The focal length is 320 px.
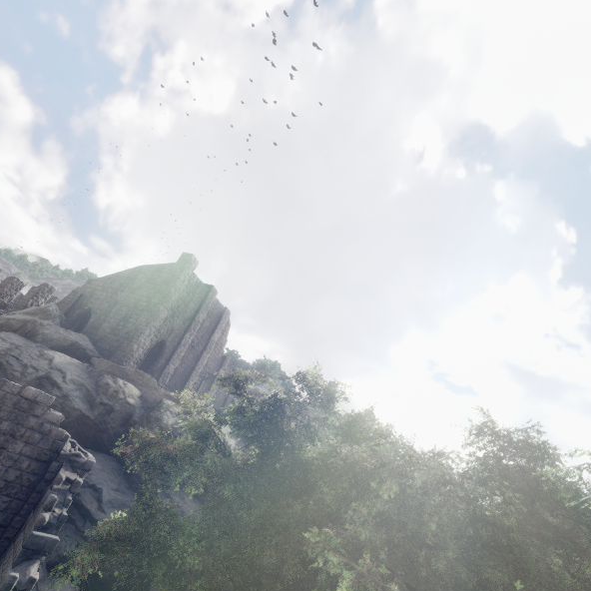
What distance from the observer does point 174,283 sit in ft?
97.5

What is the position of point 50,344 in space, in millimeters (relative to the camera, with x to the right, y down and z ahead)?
(-16994, 3449, 21970)

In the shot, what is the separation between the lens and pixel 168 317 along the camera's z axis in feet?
98.8

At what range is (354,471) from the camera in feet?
23.5

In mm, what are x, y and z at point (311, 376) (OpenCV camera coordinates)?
(500, 2612, 10146)

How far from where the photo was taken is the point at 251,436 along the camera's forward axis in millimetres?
10048

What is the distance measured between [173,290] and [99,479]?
16.5 meters

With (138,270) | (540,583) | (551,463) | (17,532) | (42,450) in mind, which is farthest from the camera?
(138,270)

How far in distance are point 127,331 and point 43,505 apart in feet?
62.9

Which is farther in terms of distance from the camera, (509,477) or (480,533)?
(509,477)

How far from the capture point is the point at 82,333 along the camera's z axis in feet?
85.1

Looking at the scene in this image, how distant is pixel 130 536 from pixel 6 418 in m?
8.08

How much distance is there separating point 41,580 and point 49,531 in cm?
591

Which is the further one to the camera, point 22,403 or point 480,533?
point 22,403

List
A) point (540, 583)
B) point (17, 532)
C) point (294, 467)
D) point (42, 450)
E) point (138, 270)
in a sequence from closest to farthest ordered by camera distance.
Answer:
point (540, 583), point (294, 467), point (17, 532), point (42, 450), point (138, 270)

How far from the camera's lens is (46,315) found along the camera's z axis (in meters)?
23.2

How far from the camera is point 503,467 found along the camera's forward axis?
7880 millimetres

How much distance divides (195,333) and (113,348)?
8.30 meters

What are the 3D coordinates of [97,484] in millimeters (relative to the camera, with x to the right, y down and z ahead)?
(-10247, 9767, 16232)

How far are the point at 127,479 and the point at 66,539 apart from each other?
3798 millimetres

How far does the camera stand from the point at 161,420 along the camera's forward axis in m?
19.3

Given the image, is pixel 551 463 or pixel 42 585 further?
pixel 42 585

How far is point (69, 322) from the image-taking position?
2973 cm
